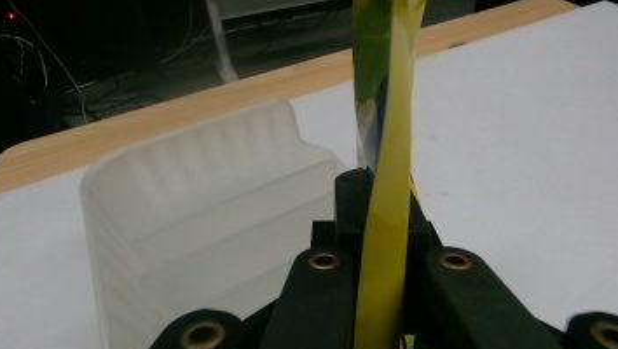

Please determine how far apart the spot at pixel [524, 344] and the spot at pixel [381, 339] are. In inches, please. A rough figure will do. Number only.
1

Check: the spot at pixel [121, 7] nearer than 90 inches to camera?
yes

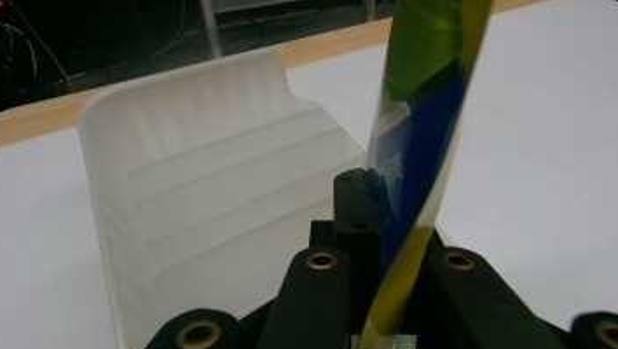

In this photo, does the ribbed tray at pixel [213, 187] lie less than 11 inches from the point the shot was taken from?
yes

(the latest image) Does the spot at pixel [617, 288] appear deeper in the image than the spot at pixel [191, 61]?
no

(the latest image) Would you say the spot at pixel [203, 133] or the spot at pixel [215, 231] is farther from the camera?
spot at pixel [203, 133]

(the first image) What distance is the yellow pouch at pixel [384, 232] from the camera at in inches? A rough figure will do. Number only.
3

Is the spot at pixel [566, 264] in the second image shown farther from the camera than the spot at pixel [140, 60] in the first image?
no

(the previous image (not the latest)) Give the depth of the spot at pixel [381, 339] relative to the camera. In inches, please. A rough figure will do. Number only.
3

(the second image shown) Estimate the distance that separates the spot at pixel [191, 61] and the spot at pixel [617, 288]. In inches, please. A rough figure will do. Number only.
68

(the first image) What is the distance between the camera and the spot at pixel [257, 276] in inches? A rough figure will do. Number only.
8

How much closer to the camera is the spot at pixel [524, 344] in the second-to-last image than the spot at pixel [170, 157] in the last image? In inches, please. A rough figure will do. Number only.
7

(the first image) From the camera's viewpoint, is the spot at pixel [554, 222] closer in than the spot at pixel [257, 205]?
no

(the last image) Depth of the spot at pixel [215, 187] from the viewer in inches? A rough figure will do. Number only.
8

